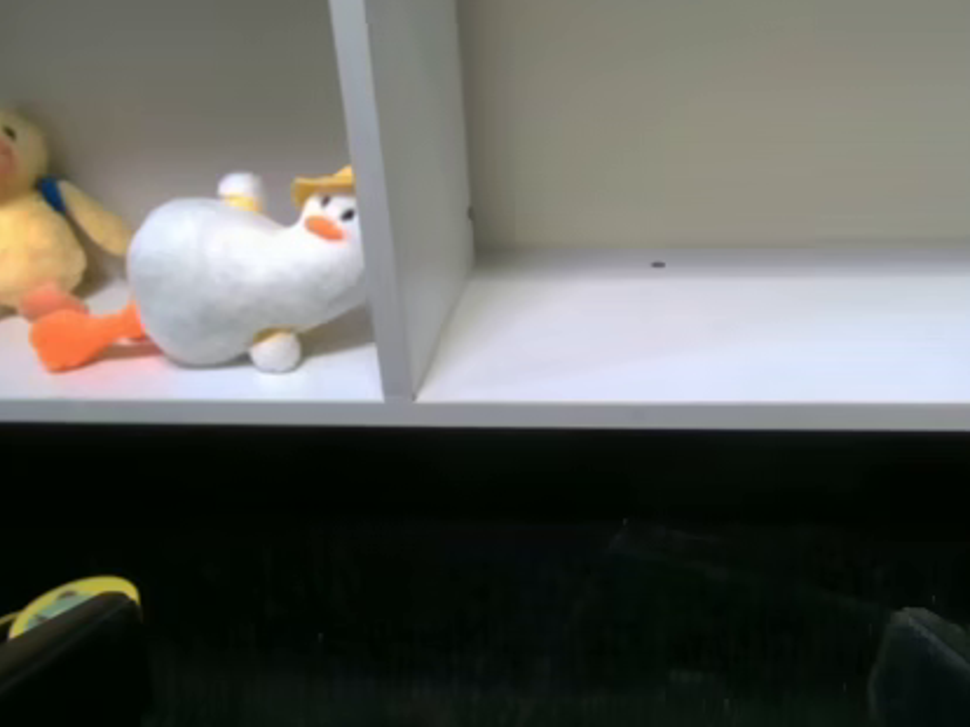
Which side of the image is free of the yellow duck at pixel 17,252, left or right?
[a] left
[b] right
b
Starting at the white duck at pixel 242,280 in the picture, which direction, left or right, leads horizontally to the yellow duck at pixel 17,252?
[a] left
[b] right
a
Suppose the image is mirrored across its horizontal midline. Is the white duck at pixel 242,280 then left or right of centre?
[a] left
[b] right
a
